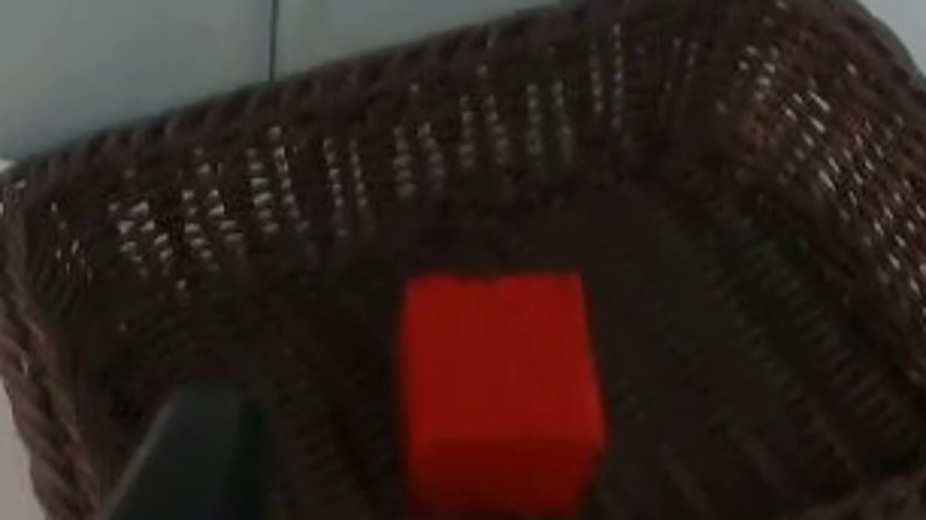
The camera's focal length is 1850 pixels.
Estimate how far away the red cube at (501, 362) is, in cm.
50.8
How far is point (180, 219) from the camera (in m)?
0.559
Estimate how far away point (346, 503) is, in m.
0.527
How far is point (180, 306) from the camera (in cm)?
56.7
